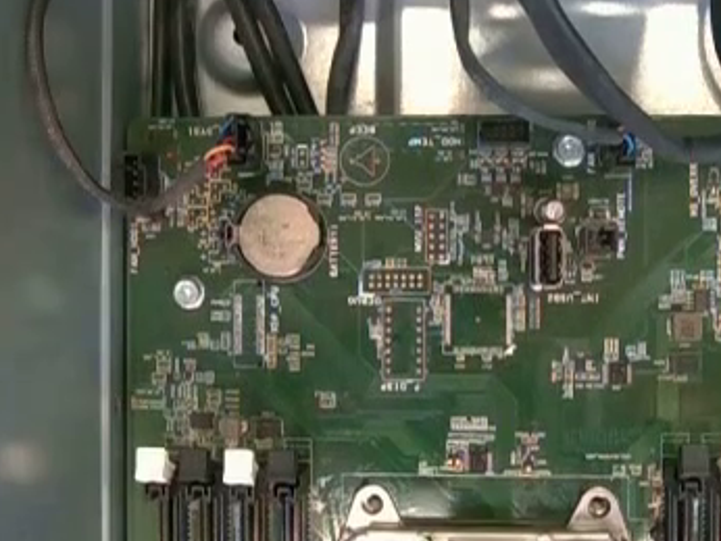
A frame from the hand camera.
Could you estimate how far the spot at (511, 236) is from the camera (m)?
Close to 0.202 metres.
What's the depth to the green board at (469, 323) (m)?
Somewhere near 0.203 metres.
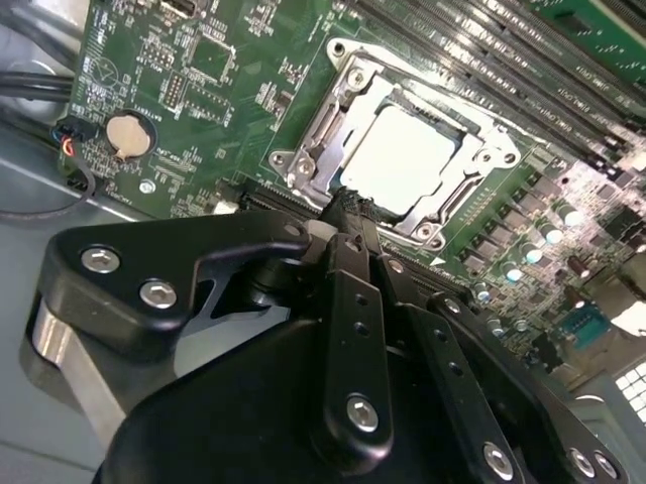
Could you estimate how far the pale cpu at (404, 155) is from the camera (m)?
Close to 0.181 metres.
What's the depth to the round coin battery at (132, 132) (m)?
Somewhere near 0.182 metres.
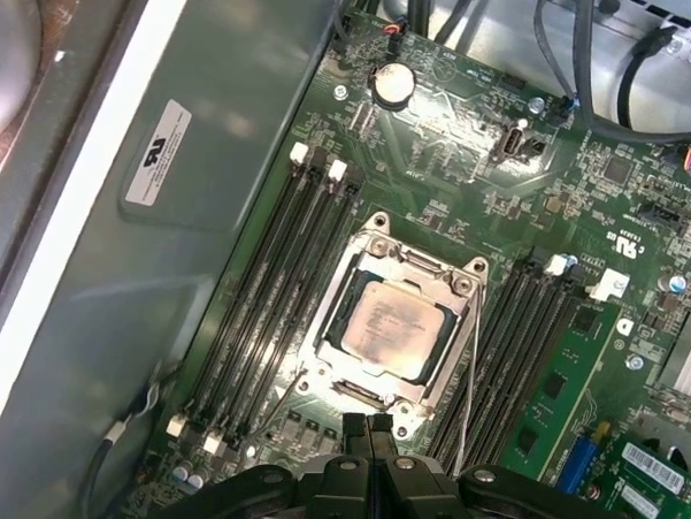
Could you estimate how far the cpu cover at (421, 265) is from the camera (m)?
Close to 0.230 metres.
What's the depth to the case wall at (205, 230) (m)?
Somewhere near 0.192 metres.
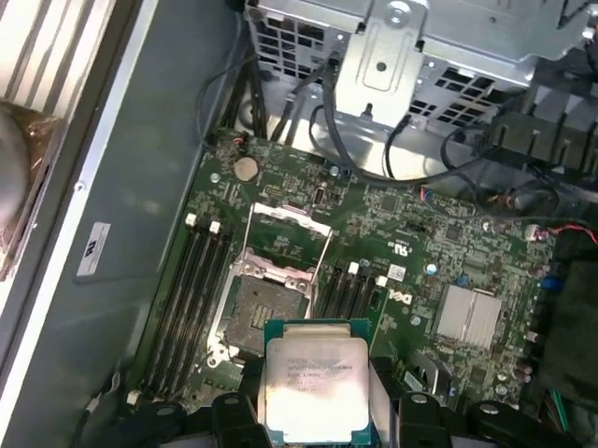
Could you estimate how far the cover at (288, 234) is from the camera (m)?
Close to 0.310 metres.
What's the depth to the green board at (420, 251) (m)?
Somewhere near 0.308 metres.
